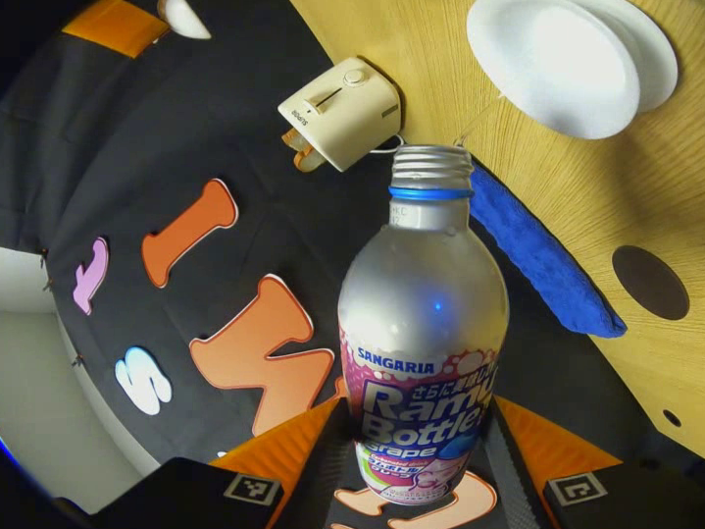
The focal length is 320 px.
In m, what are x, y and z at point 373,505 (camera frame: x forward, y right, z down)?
(0.483, 0.009, 0.583)

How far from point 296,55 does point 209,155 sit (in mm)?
310

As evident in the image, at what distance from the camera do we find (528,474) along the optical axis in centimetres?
6.5

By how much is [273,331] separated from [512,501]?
0.534m

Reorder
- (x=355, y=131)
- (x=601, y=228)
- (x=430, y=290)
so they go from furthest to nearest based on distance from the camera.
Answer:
1. (x=355, y=131)
2. (x=601, y=228)
3. (x=430, y=290)

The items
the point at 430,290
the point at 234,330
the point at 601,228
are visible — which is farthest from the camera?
the point at 234,330

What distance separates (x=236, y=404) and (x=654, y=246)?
73.1 cm

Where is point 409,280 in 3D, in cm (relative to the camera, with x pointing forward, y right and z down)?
(8.8, 1.6, 0.5)

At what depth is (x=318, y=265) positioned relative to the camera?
0.595 meters

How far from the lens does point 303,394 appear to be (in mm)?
526

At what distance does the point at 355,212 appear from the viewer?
0.594 meters

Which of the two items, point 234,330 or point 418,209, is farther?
point 234,330

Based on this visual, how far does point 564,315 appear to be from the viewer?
0.398m

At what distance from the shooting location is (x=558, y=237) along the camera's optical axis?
1.030 ft

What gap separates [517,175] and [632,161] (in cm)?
18.1

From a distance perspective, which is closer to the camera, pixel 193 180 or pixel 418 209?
pixel 418 209

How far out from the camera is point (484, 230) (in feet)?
1.674

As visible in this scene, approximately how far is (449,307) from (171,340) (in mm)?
762

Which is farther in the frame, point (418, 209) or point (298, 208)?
point (298, 208)

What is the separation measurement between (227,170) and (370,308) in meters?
0.621

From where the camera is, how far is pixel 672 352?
199mm

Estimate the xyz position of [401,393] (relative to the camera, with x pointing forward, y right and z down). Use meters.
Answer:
(0.093, 0.014, 0.047)

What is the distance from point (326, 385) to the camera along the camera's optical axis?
51.6 cm
